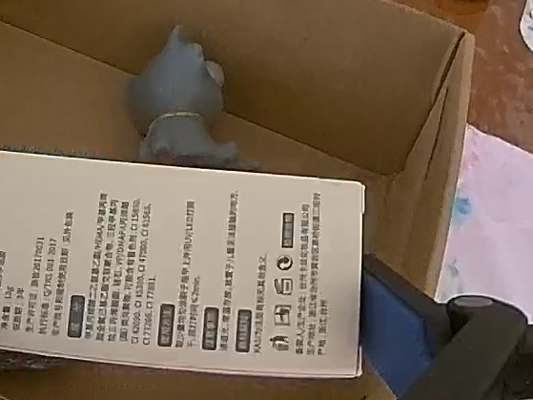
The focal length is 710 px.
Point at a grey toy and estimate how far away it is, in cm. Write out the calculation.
Position in the image: (179, 91)
Endpoints: (130, 110), (222, 93)
Size in the image = sqrt((222 - 130)**2 + (110 - 93)**2) = 94 px
Actual size ~ 4.7 cm
Depth = focal length * actual size / size in the image = 710 * 4.7 / 94 = 35.5 cm
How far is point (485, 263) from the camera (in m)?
0.331
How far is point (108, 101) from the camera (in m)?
0.378
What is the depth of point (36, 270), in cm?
12.2
